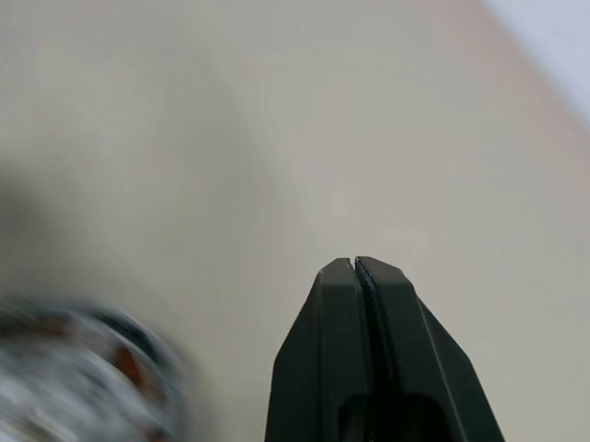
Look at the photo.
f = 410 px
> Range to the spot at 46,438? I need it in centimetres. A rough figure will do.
15 cm
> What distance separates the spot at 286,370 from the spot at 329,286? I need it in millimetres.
19 mm
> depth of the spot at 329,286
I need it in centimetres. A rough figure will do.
8 cm
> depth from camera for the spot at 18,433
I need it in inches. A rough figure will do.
6 in
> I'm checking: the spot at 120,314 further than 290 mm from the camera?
no
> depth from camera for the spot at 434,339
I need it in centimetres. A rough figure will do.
7 cm
